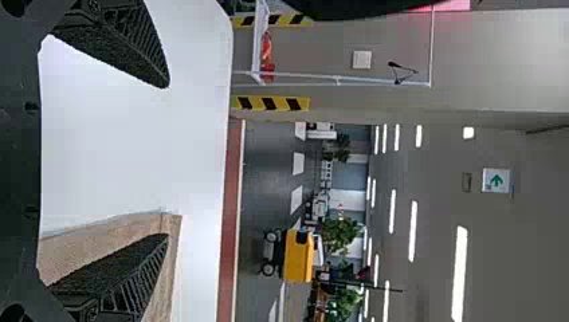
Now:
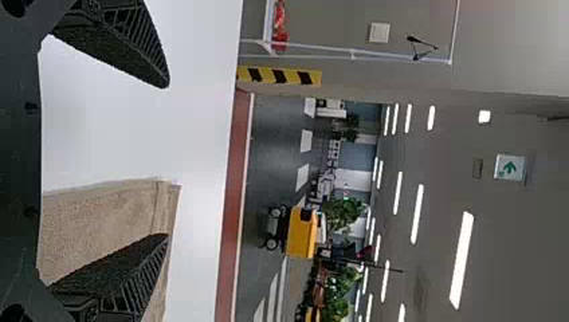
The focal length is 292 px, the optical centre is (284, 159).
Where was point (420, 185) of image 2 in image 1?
[414, 202]
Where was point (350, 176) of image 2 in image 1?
[344, 196]
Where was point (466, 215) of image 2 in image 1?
[460, 229]
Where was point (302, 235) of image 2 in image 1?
[299, 258]
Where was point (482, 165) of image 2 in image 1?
[471, 179]
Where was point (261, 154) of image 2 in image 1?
[254, 179]
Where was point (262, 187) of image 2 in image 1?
[257, 211]
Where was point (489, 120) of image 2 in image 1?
[473, 135]
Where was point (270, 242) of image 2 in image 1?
[267, 267]
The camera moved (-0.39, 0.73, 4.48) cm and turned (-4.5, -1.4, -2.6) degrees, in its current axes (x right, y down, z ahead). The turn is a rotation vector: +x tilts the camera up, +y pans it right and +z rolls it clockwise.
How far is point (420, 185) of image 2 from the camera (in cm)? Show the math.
Match in image 1: (414, 202)
Lens distortion: small
Without the rotation = (414, 202) rotated by (4.5, 1.4, 2.6) degrees = (420, 185)
Disparity in x = 420 - 420 = 0 px, too small to triangulate
Depth by eye ≈ 615.2 cm
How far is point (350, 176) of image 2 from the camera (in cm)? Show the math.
Match in image 1: (344, 196)
Lens distortion: small
Without the rotation = (344, 196) rotated by (4.5, 1.4, 2.6) degrees = (350, 176)
Disparity in x = 350 - 350 = 0 px, too small to triangulate
Depth by eye ≈ 1093.7 cm
